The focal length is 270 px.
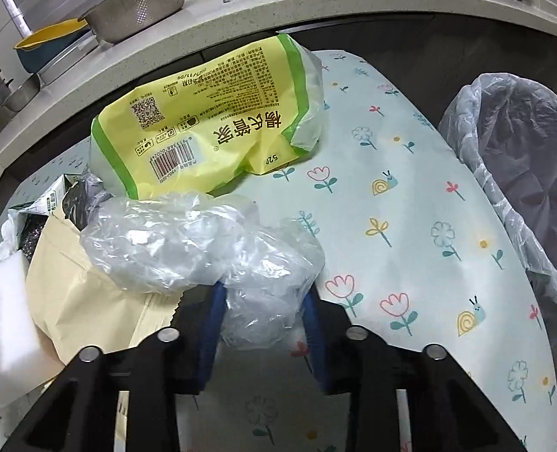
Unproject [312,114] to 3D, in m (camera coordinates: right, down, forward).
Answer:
(0.022, -0.070, 0.160)

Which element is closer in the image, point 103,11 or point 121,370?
point 121,370

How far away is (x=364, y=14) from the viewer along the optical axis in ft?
0.987

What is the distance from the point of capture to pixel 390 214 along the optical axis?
150 mm

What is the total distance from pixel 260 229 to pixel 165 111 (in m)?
0.111

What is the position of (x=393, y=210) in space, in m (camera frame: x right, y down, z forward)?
(0.069, -0.009, 0.151)

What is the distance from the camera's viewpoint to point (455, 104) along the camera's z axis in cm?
18.9

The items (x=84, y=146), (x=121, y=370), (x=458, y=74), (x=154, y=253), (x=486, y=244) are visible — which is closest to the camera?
(x=121, y=370)

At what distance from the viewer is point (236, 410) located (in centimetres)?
11.1

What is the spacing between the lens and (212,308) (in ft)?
0.293

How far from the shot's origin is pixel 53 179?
292 millimetres

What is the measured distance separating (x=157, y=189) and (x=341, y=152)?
0.131 metres

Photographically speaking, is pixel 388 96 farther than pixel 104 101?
No

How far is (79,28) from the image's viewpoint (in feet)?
1.486

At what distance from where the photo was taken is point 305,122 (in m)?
0.161

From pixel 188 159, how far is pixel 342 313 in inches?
5.42

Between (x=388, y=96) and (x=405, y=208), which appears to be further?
(x=388, y=96)

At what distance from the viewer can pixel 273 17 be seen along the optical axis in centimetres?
29.2

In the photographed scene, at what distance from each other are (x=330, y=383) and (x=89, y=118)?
48.3 centimetres

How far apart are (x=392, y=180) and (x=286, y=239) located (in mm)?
93

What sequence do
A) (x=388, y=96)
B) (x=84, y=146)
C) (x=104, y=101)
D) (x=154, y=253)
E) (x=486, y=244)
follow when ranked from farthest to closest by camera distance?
(x=104, y=101) > (x=84, y=146) > (x=388, y=96) > (x=486, y=244) > (x=154, y=253)

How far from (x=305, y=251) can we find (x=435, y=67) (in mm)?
521

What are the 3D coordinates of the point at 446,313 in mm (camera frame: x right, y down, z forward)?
(86, 45, 113)
